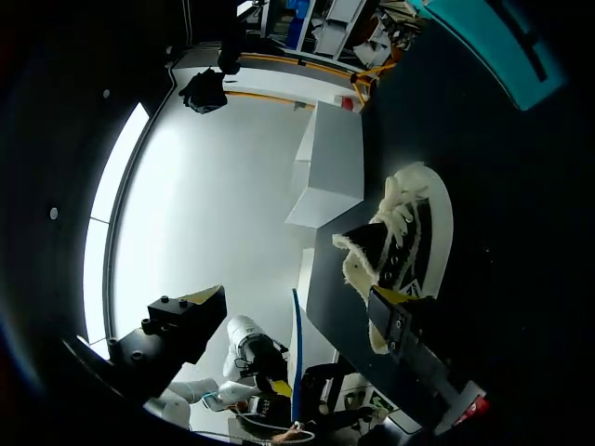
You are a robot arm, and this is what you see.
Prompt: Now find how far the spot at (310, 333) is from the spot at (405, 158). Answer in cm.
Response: 169.3 cm

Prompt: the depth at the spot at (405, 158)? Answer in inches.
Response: 11.8 in

